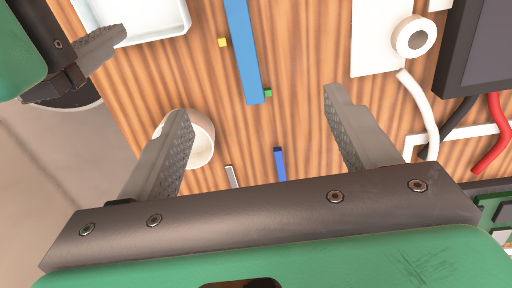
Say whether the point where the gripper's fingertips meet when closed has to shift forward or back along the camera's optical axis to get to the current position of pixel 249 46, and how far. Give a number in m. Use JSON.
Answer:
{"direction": "forward", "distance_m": 0.213}

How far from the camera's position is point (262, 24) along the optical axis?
378 millimetres

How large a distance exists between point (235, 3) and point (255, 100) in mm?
140

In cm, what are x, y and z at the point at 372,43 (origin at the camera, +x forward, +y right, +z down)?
(38.7, 16.6, -14.3)

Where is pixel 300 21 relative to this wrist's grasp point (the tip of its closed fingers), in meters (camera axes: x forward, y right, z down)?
(0.213, 0.062, -0.150)

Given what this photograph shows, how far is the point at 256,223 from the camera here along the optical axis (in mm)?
69

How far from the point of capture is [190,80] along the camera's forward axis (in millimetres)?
427

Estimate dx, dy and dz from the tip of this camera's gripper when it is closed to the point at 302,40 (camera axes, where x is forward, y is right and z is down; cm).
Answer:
(22.8, 6.7, -13.0)

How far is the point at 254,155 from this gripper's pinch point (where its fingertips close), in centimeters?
35.7

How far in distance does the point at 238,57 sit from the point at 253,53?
22 mm

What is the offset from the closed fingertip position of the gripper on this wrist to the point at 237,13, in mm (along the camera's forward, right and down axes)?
(188, -24, -149)

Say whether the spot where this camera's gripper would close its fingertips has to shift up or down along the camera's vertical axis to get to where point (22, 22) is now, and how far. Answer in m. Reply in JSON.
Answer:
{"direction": "up", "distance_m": 0.027}

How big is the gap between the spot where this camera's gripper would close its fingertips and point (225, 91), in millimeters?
287

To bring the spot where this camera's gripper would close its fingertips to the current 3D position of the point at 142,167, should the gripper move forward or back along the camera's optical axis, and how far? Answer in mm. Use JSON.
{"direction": "back", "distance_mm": 43}

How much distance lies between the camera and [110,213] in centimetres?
8.2

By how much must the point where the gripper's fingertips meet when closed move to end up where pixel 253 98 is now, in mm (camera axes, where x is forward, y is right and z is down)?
(261, -4, -51)

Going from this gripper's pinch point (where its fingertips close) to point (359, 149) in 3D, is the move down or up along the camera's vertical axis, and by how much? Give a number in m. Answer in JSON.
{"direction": "down", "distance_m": 0.022}

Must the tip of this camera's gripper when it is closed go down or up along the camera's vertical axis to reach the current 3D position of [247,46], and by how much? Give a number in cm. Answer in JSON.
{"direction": "up", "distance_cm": 11.6}

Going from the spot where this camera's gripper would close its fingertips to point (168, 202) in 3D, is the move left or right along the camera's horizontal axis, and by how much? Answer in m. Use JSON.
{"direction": "left", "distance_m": 0.026}

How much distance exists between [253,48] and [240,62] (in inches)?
1.08
